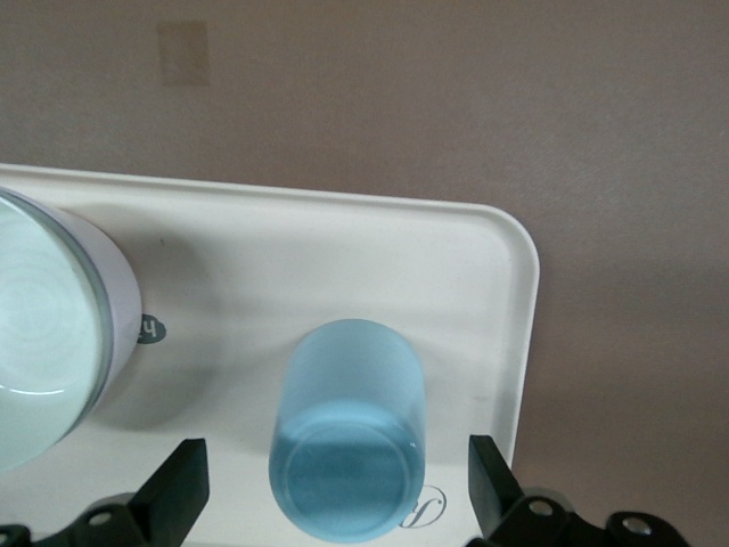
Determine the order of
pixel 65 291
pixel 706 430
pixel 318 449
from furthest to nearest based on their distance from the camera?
pixel 706 430 → pixel 65 291 → pixel 318 449

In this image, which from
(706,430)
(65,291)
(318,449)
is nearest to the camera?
(318,449)

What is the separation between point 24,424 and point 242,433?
100 mm

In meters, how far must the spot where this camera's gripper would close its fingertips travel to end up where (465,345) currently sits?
0.10

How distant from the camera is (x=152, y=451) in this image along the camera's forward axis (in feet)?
0.79

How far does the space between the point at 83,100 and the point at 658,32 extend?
0.28 meters

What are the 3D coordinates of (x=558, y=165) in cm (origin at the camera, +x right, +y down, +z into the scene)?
(9.6, -5.7, 22.0)

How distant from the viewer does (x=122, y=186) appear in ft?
0.71

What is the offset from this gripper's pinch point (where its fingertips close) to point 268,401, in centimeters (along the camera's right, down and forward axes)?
(-4.3, 0.4, 7.2)

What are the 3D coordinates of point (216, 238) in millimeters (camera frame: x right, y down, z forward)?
(-76, -20, 222)

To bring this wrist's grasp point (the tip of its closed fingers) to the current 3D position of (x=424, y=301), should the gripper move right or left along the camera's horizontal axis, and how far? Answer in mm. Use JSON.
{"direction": "right", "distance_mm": 39}

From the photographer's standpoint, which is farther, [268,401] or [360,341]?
[268,401]

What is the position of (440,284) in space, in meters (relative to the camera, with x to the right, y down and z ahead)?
(0.037, 0.003, 0.228)

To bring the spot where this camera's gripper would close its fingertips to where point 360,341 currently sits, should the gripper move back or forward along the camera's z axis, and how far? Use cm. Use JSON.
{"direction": "forward", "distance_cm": 4.4}

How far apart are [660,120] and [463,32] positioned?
108 millimetres

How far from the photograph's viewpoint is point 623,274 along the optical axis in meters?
0.23

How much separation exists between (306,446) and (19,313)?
16.7 cm

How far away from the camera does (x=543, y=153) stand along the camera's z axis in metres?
0.22

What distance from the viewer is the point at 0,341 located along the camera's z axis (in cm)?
21.3

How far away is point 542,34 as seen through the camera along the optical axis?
0.693 feet

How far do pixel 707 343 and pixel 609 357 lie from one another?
0.05 meters

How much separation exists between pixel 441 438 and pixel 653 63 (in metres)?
0.22

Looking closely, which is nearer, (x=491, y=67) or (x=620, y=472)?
(x=491, y=67)

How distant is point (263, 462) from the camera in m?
0.24

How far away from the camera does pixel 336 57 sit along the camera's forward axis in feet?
0.69

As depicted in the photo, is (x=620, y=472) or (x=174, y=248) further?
(x=620, y=472)

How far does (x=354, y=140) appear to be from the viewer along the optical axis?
0.22 m
